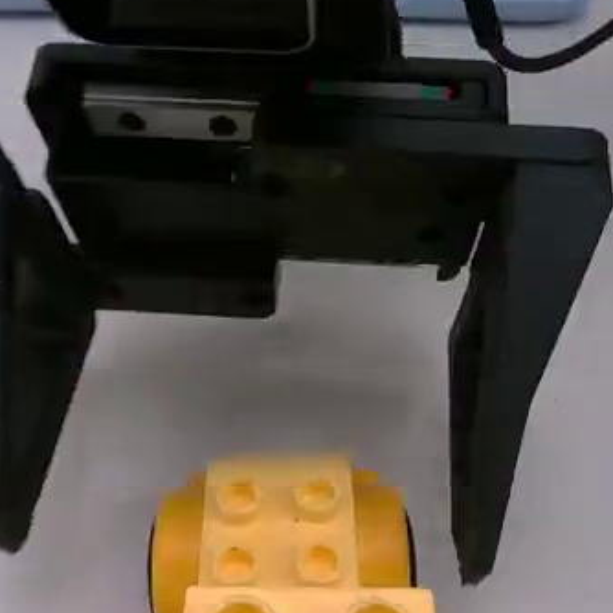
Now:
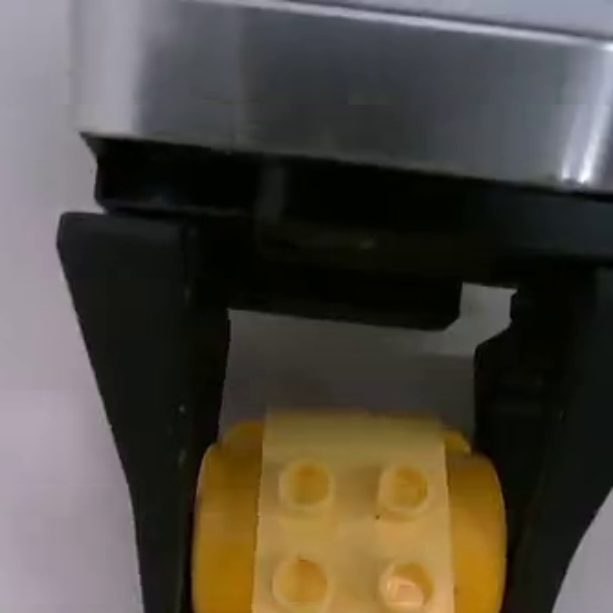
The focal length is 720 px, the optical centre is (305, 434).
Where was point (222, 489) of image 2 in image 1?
[179, 519]
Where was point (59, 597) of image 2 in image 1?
out of view
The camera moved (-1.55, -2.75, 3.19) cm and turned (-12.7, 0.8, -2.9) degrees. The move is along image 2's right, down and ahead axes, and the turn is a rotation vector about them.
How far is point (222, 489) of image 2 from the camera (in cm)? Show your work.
In image 1: (179, 519)
Lens distortion: small
Without the rotation = (179, 519) rotated by (12.7, -0.8, 2.9) degrees = (169, 352)
Disparity in y = 352 - 489 = -137 px
Pixels from centre = 352 - 434 = -82 px
Depth = (focal length * move down - pixels from centre * move ahead) / disparity = (720 * (-2.75) - (-82) * 3.19) / (-137) = (-1980 - (-261.58)) / (-137) = -1718.42 / (-137) = 12.5 cm
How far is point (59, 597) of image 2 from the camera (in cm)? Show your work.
In image 1: out of view, so can't triangulate
Depth by eye ~ 14.9 cm
